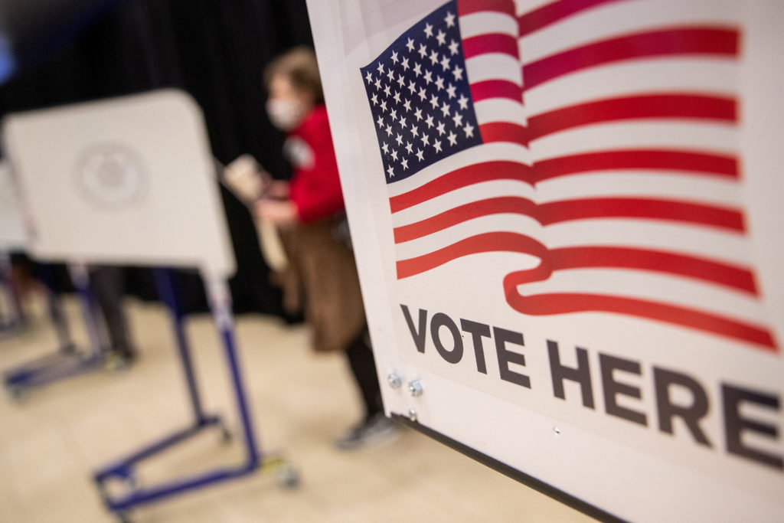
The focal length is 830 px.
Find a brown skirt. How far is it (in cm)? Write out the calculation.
Location: (325, 284)
Opposite edges: (305, 224), (344, 348)
Apparent size = √((344 - 305)² + (348 - 224)²) = 130 px
Actual size ≈ 50.2 cm
Distance = focal length · actual size / apparent size = 830 · 50.2 / 130 = 320.5 cm
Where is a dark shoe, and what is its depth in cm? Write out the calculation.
Location: (369, 433)
Opposite edges: (335, 445), (396, 425)
Apparent size = √((396 - 335)² + (445 - 425)²) = 64 px
Actual size ≈ 26.4 cm
Distance = focal length · actual size / apparent size = 830 · 26.4 / 64 = 342.4 cm
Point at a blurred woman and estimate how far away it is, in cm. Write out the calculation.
Location: (321, 233)
Opposite edges: (281, 57), (365, 443)
Apparent size = √((365 - 281)² + (443 - 57)²) = 395 px
Actual size ≈ 152.8 cm
Distance = focal length · actual size / apparent size = 830 · 152.8 / 395 = 321.1 cm
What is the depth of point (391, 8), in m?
1.586
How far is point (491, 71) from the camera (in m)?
1.516
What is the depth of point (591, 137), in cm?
144.8
